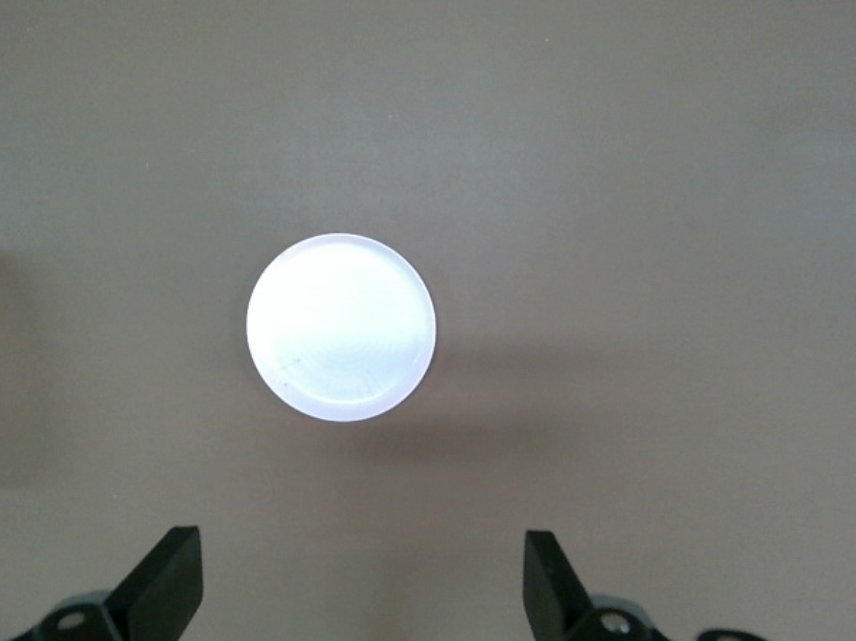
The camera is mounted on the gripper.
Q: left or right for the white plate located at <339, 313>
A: left
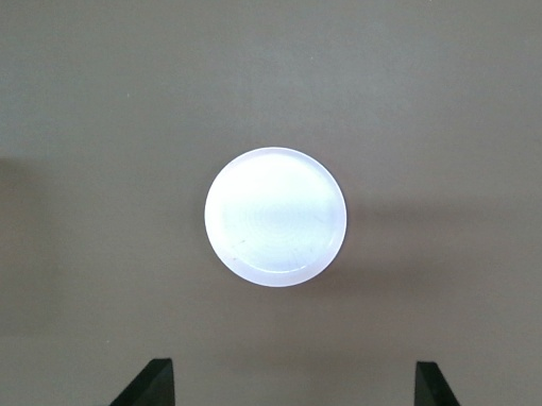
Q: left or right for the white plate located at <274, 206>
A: left
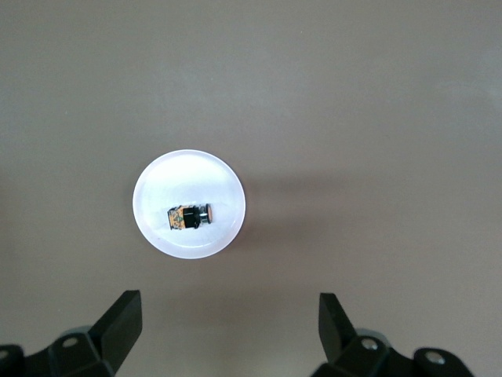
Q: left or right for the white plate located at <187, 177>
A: left
